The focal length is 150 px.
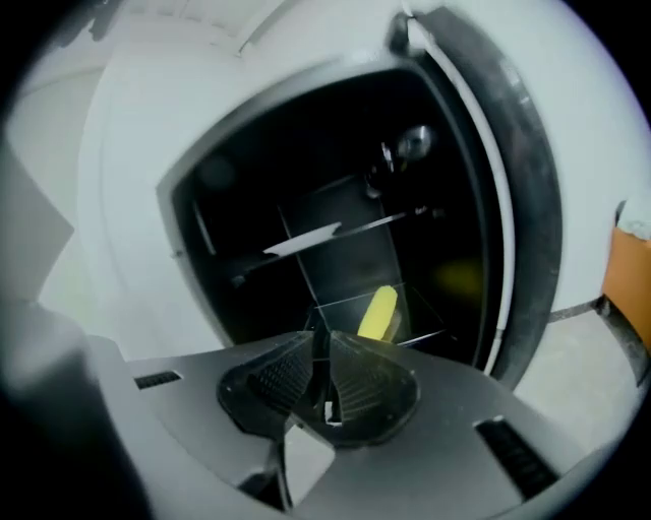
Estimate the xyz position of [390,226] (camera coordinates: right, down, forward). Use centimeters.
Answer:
(17.4, -8.6, 40.0)

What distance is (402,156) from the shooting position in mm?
138

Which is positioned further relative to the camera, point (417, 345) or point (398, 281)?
point (398, 281)

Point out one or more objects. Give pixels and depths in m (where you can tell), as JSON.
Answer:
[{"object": "fridge", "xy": [304, 173]}, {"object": "corn", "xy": [378, 313], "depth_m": 0.278}, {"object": "door", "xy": [523, 235]}, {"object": "clear shelf", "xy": [342, 311]}]

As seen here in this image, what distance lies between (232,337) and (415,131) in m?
0.343

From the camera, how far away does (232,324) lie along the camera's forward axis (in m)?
0.200

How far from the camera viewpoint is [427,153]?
0.121 m

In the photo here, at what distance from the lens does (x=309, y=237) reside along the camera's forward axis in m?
0.273

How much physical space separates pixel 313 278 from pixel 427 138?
0.440 m

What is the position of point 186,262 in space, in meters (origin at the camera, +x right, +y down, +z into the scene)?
(-0.184, 0.006, 0.161)

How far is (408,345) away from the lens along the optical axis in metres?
0.232

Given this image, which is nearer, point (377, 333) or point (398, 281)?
point (377, 333)

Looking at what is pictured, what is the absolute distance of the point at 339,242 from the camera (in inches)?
17.51

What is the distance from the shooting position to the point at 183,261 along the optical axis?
0.523 ft

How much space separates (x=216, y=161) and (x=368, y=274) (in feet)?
1.423

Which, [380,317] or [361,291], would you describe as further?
[361,291]

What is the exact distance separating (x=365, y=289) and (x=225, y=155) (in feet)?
1.493

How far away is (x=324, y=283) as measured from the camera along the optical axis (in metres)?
0.483
